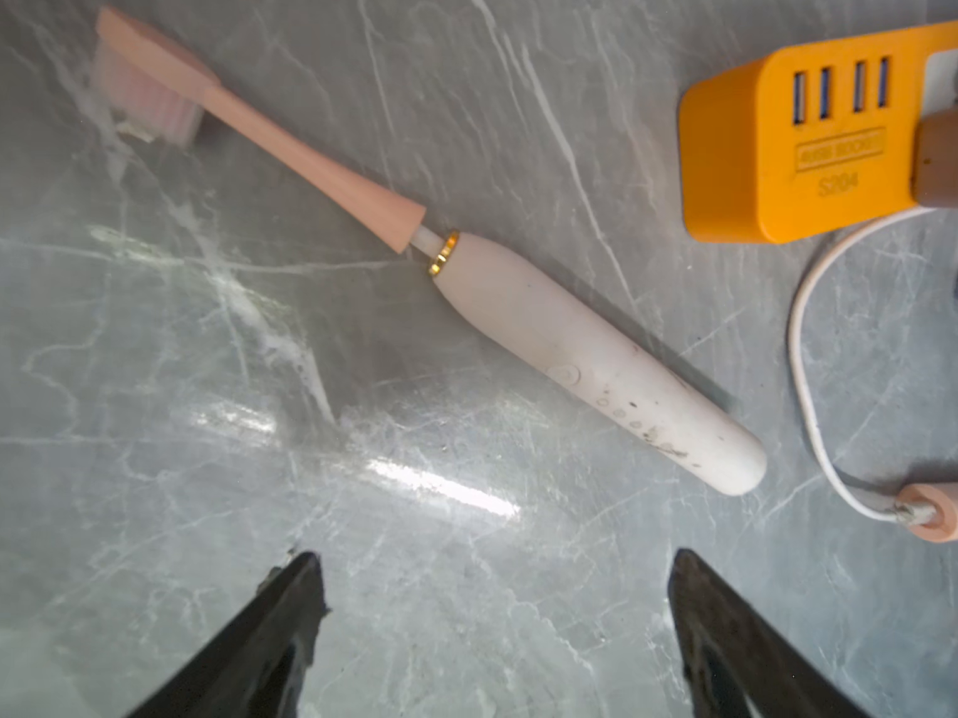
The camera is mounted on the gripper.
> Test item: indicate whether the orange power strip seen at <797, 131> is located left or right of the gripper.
Right
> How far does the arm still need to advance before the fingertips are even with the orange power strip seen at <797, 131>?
~6.8 centimetres
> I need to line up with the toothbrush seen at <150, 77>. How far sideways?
7.5 centimetres to the left
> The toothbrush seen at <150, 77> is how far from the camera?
~9.0 centimetres
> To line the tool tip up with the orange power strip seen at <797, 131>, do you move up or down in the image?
Up
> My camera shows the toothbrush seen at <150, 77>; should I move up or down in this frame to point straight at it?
Up
